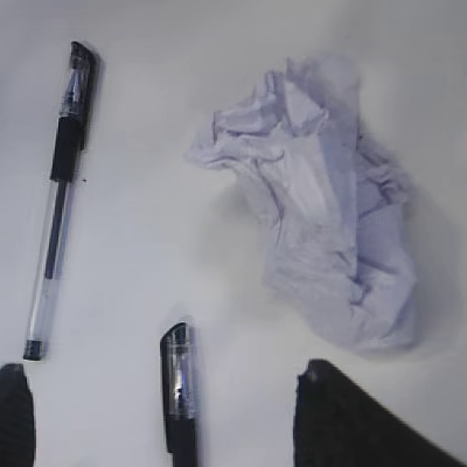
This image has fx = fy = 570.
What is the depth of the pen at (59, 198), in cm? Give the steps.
Real span ≈ 15.0 cm
Edges: (33, 359), (85, 48)
Span in the image = sqrt((85 - 33)^2 + (359 - 48)^2) = 315 px
Distance = focal length * real span / span in the image = 570 * 15.0 / 315 = 27.1 cm
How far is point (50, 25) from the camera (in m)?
0.295
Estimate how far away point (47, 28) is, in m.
0.295
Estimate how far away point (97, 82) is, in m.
0.282
